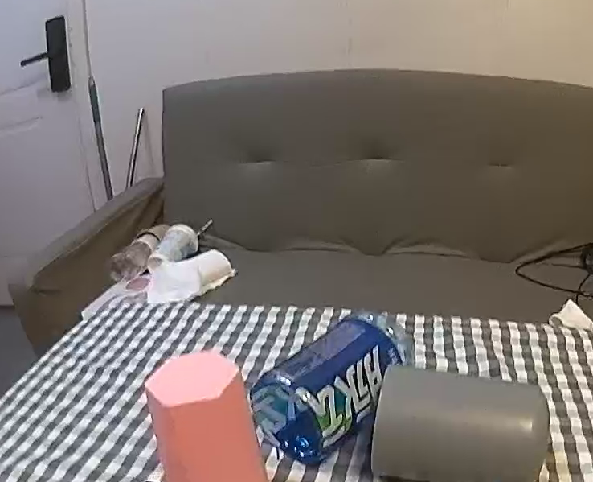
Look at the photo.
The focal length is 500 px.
Looking through the camera, the point at (125,84) is about 4.6 ft away.
Looking through the camera, the point at (425,239) is about 3.8 ft away.
Looking through the camera, the point at (354,102) is about 3.8 ft away.
Looking through the camera, the point at (260,192) is about 4.1 ft away.
Looking through the camera, the point at (297,290) is about 3.4 ft away.
Looking through the camera, the point at (4,281) is about 5.9 ft away.
